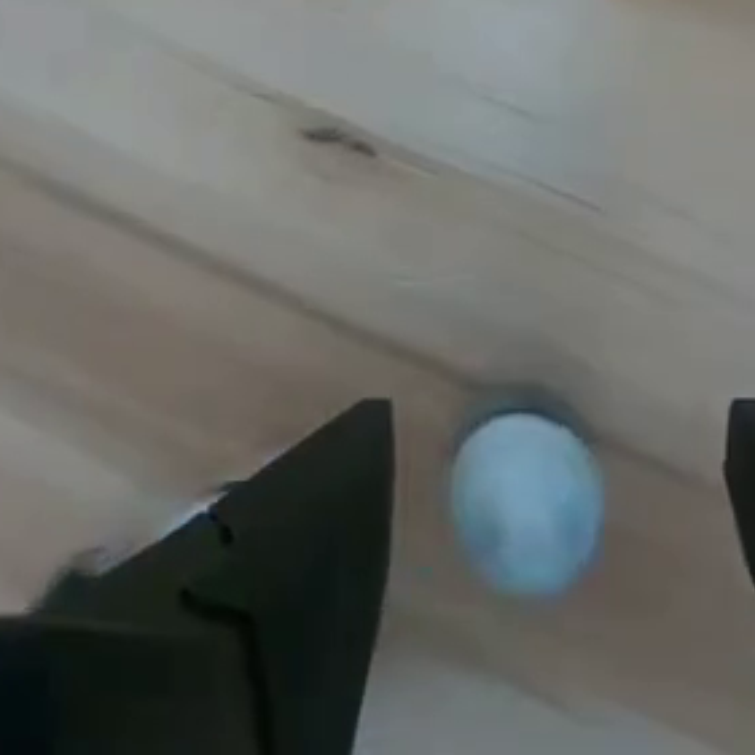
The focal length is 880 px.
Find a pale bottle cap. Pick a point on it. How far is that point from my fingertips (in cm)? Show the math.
Where the fingertips would meet: pixel (562, 432), depth ~ 10.9 cm
Pale bottle cap: pixel (522, 498), depth ~ 10.9 cm
Ahead = object depth - fingertip depth = 10.9 - 10.9 = 0.0 cm
Right of the fingertips ~ -0.5 cm
Down from the fingertips ~ 0.8 cm
Distance = sqrt(ahead**2 + right**2 + down**2) = sqrt(0.0**2 + (-0.5)**2 + 0.8**2) = 0.9 cm
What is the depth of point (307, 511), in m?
0.075
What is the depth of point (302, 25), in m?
0.127
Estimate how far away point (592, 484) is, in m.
0.115
